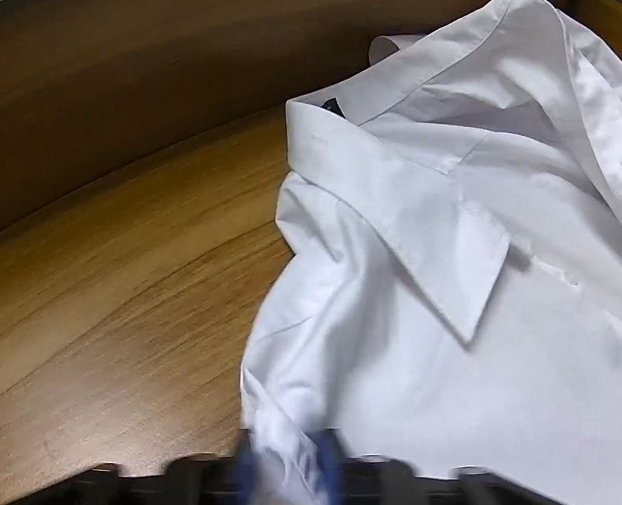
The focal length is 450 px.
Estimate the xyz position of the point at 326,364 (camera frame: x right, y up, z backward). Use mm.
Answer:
(5, -38, -149)

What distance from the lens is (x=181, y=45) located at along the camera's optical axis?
0.264m

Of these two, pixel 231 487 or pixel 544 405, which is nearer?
pixel 231 487

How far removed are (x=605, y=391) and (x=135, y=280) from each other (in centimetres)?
23.3

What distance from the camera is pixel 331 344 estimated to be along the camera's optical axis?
153 mm

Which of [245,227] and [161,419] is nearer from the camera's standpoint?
[161,419]

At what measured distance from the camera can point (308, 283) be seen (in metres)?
0.170

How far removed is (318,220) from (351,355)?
59 mm

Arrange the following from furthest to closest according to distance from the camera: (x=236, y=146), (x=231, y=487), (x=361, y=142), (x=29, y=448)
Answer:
(x=236, y=146) → (x=361, y=142) → (x=29, y=448) → (x=231, y=487)

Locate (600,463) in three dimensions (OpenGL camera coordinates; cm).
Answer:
(12.4, -8.2, -14.5)

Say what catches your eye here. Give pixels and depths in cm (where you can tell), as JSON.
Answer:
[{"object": "wooden desk", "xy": [53, 301], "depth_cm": 20.2}, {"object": "white button-up shirt", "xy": [504, 283]}]

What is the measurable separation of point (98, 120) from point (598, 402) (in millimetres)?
317

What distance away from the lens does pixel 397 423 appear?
157mm

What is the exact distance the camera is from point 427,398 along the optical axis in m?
0.164

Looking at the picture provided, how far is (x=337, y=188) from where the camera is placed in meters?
0.198

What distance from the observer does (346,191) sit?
19.7cm

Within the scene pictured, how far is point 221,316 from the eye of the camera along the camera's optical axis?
0.204 m

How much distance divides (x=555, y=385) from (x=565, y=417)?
0.015 metres
